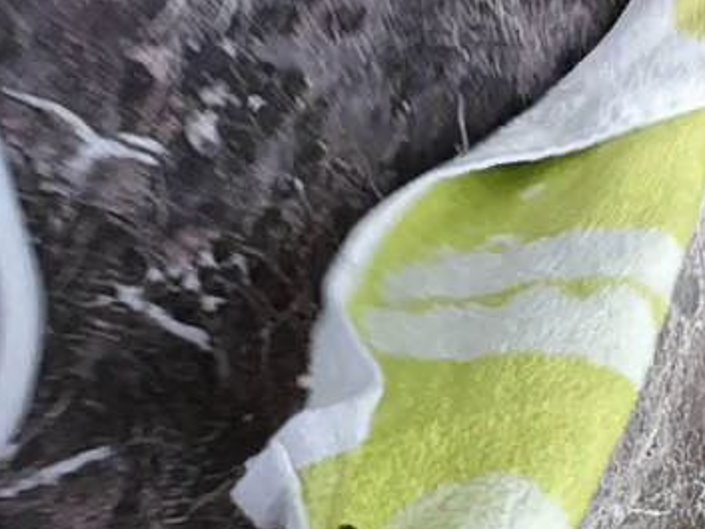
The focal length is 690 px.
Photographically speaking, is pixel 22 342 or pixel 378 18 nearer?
pixel 22 342

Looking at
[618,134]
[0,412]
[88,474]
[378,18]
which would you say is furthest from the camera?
[378,18]

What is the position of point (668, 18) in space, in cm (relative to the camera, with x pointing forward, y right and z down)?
(22.9, 12.1, -8.9)

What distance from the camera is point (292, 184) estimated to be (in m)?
0.248

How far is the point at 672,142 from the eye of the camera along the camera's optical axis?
19.7 centimetres

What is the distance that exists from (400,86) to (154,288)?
119mm

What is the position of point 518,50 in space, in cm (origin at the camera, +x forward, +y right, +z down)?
(26.0, 6.7, -8.4)

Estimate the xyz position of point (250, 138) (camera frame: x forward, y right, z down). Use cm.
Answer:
(24.8, -3.8, -4.6)

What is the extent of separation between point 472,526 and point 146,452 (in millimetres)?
151

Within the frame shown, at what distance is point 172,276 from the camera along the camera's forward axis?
0.793 ft

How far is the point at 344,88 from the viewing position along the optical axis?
25.3cm

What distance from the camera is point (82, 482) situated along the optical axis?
9.16 inches

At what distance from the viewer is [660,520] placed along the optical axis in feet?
0.817

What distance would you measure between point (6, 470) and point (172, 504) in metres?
0.066

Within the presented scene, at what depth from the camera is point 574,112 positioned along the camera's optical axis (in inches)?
8.42

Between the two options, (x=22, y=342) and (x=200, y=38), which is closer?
(x=22, y=342)

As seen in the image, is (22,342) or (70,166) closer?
(22,342)

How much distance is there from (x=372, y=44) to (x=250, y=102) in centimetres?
5.2

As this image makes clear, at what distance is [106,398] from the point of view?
23.6cm

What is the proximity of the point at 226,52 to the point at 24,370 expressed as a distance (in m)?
0.146

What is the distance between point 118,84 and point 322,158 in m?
0.084

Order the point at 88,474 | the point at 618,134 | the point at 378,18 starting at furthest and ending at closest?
the point at 378,18, the point at 88,474, the point at 618,134

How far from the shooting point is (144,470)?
235mm
